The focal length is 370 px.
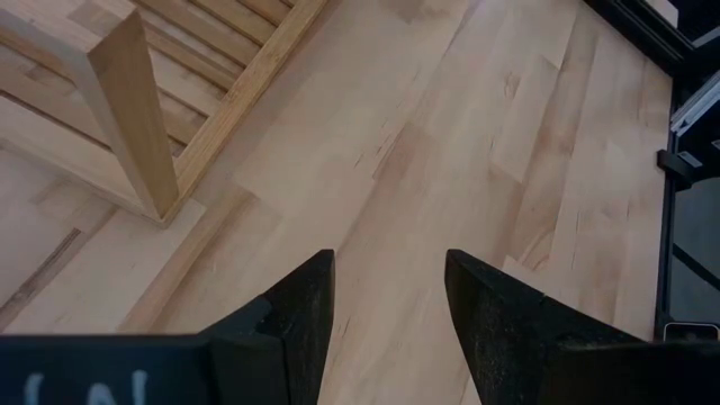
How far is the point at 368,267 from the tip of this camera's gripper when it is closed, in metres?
0.17

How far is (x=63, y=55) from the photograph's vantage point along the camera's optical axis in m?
0.09

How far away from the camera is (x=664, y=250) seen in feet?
1.39

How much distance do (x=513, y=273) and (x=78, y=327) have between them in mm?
323

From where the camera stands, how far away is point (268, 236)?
25.7 centimetres

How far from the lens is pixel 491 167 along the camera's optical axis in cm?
35.7

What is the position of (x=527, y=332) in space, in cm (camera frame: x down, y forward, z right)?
(2.2, 6.5, 2.9)

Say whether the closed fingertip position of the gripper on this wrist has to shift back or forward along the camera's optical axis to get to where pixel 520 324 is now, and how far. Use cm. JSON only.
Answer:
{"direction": "back", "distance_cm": 4.3}

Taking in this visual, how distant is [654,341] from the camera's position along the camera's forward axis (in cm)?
37.1

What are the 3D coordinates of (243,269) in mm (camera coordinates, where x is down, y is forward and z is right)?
(42, 245, -80)

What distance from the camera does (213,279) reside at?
23.6 centimetres

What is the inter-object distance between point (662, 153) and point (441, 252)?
0.39 metres

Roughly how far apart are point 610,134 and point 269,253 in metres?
0.44

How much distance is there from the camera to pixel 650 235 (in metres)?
0.42

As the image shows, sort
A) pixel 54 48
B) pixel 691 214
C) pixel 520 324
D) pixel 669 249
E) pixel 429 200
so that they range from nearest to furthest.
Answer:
pixel 520 324, pixel 54 48, pixel 429 200, pixel 669 249, pixel 691 214

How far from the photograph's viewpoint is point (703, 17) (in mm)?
567

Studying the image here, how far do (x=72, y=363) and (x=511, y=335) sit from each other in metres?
0.07

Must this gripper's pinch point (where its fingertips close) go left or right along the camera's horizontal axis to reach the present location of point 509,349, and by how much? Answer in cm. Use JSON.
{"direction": "right", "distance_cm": 1.9}

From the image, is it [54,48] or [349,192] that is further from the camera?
[349,192]

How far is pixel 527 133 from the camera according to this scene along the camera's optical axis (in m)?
0.39

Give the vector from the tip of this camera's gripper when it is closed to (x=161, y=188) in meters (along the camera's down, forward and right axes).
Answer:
(-0.029, 0.075, -0.113)

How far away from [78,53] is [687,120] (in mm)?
679

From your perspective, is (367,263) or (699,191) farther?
(699,191)

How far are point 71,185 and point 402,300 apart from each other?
234 mm

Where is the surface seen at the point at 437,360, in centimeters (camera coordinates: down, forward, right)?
(11.7, 27.8, 5.7)

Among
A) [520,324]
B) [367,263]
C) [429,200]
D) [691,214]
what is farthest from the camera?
[691,214]

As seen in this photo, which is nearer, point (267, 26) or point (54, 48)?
point (54, 48)
